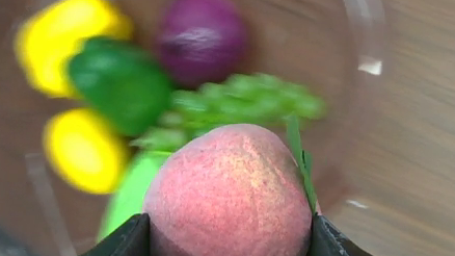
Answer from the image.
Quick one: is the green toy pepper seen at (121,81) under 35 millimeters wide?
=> No
